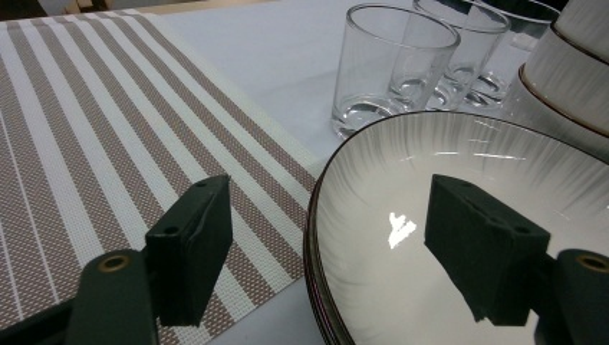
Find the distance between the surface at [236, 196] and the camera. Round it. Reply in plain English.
I'd estimate 19 cm.
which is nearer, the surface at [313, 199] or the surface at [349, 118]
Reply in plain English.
The surface at [313, 199], by the look of it.
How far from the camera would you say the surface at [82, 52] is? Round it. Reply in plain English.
29 cm.
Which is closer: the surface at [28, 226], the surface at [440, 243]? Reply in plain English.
The surface at [440, 243], I think.
